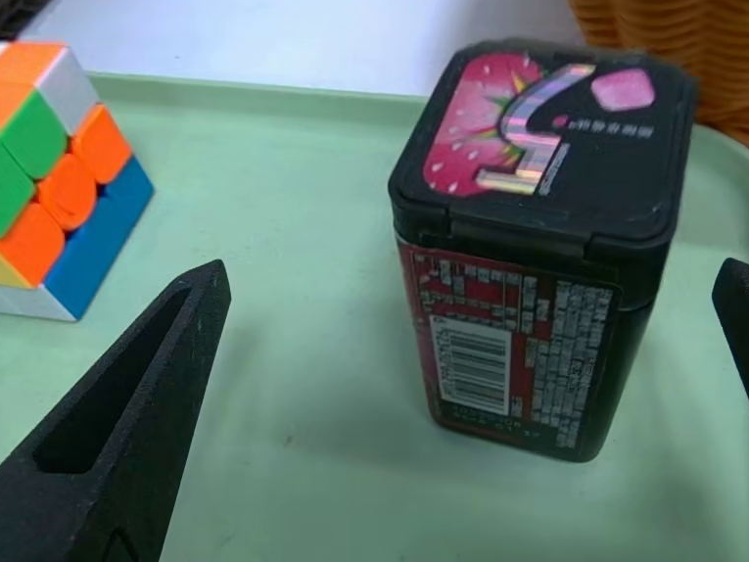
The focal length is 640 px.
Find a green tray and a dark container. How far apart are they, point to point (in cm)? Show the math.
Green tray: at (291, 499), depth ≈ 15.6 cm
Dark container: at (541, 246), depth ≈ 9.5 cm
Offset in the image plane ≈ 7.4 cm
Depth offset = 15.6 - 9.5 = 6.1 cm
Total distance = sqrt(offset in the image plane^2 + depth offset^2) = sqrt(7.4^2 + 6.1^2) = 9.6 cm
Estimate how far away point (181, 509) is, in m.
0.157
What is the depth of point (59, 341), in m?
0.193
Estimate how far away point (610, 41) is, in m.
0.186
